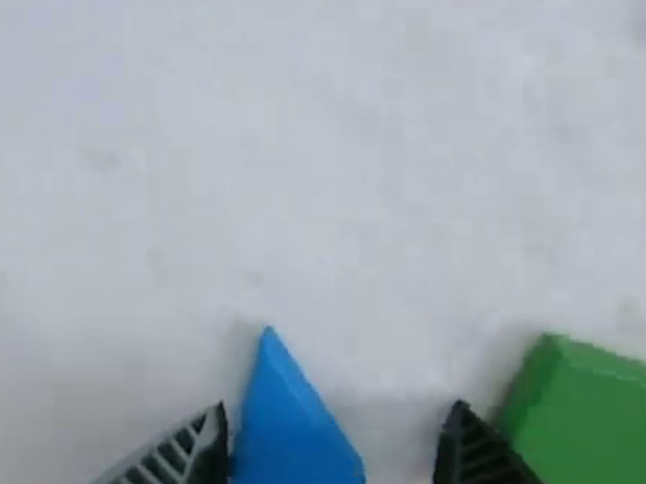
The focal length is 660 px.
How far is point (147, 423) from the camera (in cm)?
12.4
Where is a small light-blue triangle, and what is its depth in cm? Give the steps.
Location: (287, 452)
Edges: (234, 440), (363, 469)
Span in the image = sqrt((363 - 234)**2 + (469 - 440)**2) = 132 px
Real span ~ 2.3 cm
Distance from the camera = focal length * real span / span in the image = 660 * 2.3 / 132 = 11.5 cm
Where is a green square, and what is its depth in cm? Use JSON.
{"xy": [617, 446], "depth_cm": 10.8}
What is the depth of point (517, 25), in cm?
9.7
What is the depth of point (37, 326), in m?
0.117
